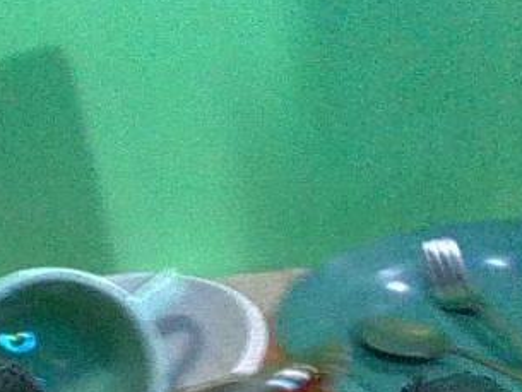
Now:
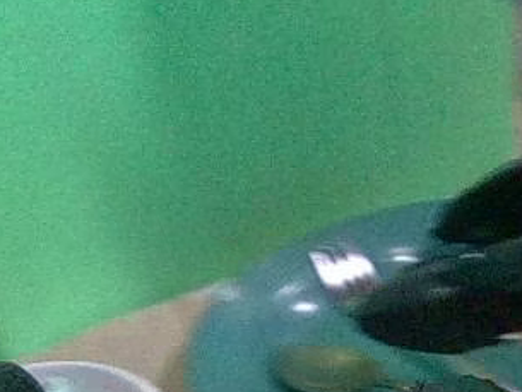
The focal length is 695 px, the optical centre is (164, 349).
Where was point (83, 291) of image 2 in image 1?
[201, 246]
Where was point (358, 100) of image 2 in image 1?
[489, 116]
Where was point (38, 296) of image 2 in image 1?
[161, 242]
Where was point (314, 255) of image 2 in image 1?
[417, 247]
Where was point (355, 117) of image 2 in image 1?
[483, 132]
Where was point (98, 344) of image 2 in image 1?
hidden
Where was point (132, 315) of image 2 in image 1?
[240, 277]
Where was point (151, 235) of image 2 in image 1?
[272, 206]
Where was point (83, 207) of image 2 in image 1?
[217, 169]
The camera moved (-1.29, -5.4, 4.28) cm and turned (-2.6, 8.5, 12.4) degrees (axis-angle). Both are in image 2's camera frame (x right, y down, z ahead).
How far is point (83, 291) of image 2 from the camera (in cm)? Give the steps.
Same point in image 1: (201, 246)
Lens distortion: small
Corrected for the turn = (201, 246) rotated by (2.6, -8.5, -12.4) degrees = (72, 219)
Parallax in y = 219 − 291 = -72 px
Pixels from centre = 219 − 349 = -130 px
Depth = (focal length × move down − pixels from centre × move ahead) ÷ parallax = (695 × (-5.4) − (-130) × 4.28) ÷ (-72) = (-3753 − (-556.4)) ÷ (-72) = -3196.6 ÷ (-72) = 44.4 cm
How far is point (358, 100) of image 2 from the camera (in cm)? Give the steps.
Same point in image 1: (489, 116)
Lens distortion: small
Corrected for the turn = (489, 116) rotated by (2.6, -8.5, -12.4) degrees = (318, 41)
Parallax in y = 41 − 100 = -59 px
Pixels from centre = 41 − 349 = -308 px
Depth = (focal length × move down − pixels from centre × move ahead) ÷ parallax = (695 × (-5.4) − (-308) × 4.28) ÷ (-59) = (-3753 − (-1318.24)) ÷ (-59) = -2434.76 ÷ (-59) = 41.3 cm
